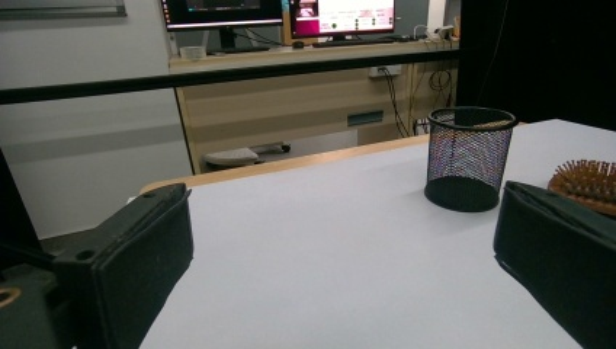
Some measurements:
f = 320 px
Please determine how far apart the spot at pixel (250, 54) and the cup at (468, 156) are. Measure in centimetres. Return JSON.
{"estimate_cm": 130.6}
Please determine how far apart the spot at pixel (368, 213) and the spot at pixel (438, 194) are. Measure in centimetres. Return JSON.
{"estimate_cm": 8.3}
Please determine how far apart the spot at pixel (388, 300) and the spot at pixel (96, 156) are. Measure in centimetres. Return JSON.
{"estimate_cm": 142.2}
